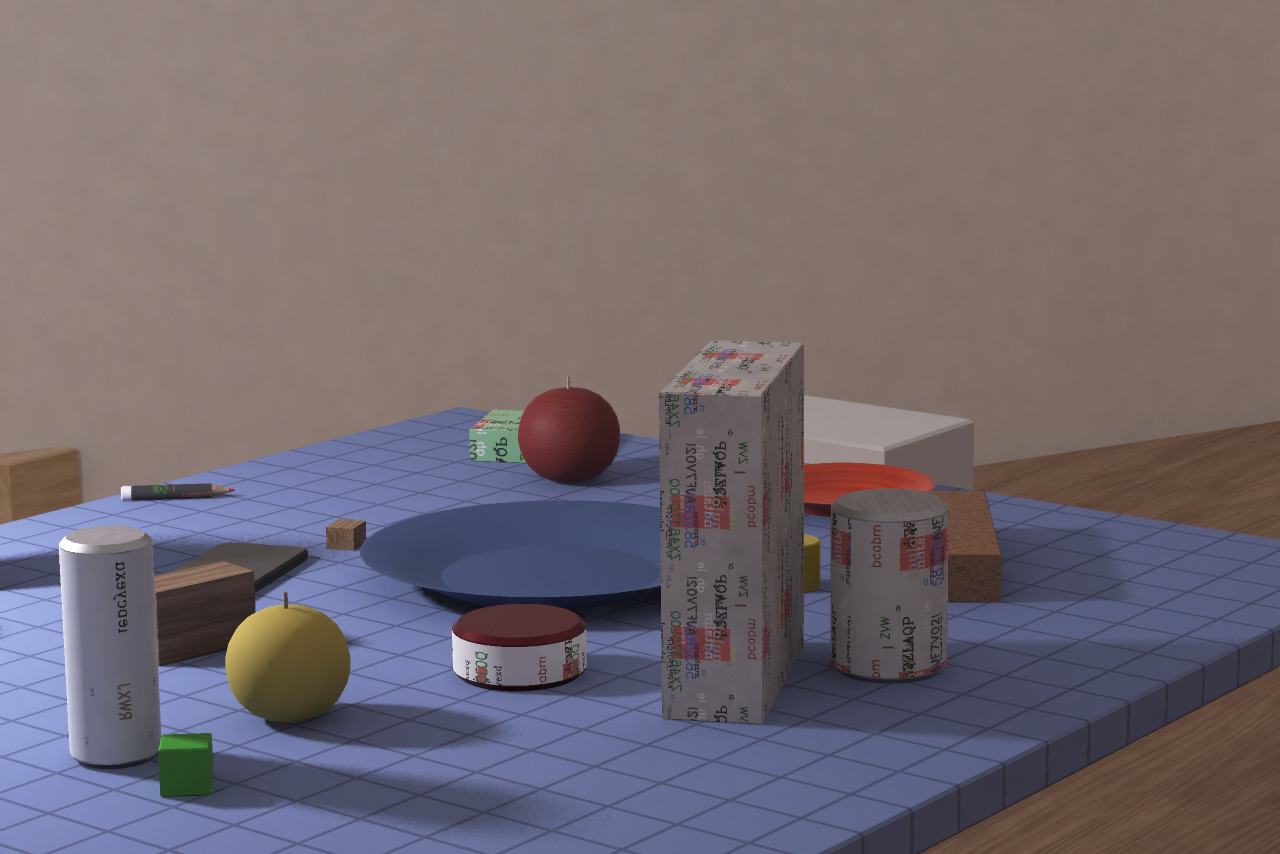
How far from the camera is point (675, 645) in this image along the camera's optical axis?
180.3 cm

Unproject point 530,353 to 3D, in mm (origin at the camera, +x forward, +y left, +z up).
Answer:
(4963, 181, 122)

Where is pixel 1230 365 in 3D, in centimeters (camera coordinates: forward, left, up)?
(571.9, -112.6, 11.7)

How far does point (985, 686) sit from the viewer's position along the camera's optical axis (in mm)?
1873

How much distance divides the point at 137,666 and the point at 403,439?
0.867 metres

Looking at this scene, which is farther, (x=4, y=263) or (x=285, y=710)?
(x=4, y=263)

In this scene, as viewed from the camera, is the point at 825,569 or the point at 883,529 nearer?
the point at 883,529

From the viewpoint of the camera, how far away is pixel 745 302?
515.3cm

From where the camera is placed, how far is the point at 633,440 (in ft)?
8.415

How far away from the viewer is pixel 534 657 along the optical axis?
1.865m

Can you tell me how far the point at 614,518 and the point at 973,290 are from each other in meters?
3.232

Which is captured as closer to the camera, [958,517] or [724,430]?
[724,430]

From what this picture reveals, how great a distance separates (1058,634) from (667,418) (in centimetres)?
36.3

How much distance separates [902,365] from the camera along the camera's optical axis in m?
5.340

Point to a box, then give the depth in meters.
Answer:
[731,530], 1.780 meters

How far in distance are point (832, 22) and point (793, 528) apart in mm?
3331

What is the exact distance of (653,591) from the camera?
207.1cm

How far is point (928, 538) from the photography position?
1863 millimetres
